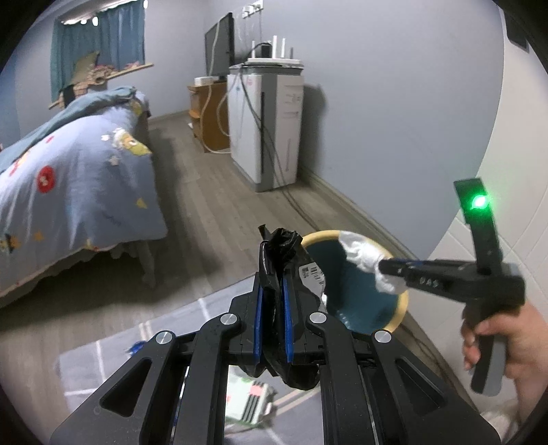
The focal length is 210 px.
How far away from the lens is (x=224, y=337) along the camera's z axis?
2.69 inches

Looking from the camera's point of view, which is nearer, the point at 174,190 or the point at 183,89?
the point at 174,190

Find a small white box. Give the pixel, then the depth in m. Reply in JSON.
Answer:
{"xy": [250, 401], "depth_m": 0.216}

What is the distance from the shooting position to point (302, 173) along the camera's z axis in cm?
111.3

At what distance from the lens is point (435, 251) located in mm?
438

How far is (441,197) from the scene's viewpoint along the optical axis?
19.58 inches

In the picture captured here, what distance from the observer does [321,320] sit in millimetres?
76

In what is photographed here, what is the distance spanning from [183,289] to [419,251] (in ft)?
2.720

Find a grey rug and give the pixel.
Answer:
[113,359]

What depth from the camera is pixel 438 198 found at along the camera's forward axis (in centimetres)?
51.0

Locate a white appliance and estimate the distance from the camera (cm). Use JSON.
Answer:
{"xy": [265, 127], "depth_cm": 83.2}

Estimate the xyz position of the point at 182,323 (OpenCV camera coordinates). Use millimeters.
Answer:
(-164, 174, 322)

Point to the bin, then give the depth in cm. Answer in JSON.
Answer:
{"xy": [363, 308], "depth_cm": 50.0}

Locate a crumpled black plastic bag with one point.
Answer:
(279,246)

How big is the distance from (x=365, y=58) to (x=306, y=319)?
0.832 metres

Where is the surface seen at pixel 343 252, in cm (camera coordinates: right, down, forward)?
(16.1, 6.1, 47.6)

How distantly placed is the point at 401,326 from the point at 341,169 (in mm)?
673

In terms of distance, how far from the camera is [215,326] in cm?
7.3

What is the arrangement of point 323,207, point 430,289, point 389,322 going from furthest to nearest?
point 323,207 → point 389,322 → point 430,289

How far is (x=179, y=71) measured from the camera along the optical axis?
2.067m

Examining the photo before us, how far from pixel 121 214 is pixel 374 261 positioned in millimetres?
577

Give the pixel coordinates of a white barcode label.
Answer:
(313, 274)
